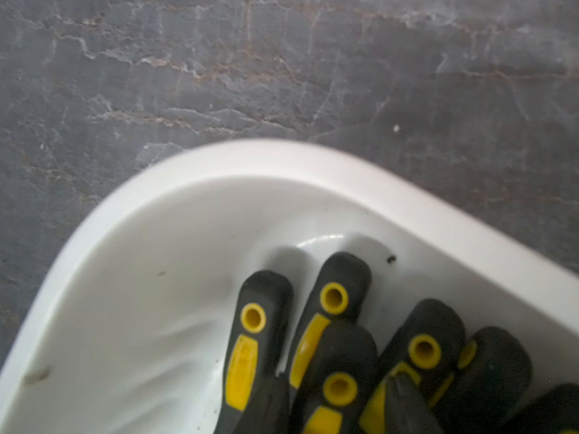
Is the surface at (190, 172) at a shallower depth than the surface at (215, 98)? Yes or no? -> yes
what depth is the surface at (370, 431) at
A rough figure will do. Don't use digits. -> ten centimetres
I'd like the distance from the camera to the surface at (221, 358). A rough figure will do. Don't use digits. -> thirteen centimetres
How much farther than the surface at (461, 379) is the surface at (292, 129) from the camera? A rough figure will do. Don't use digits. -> four centimetres
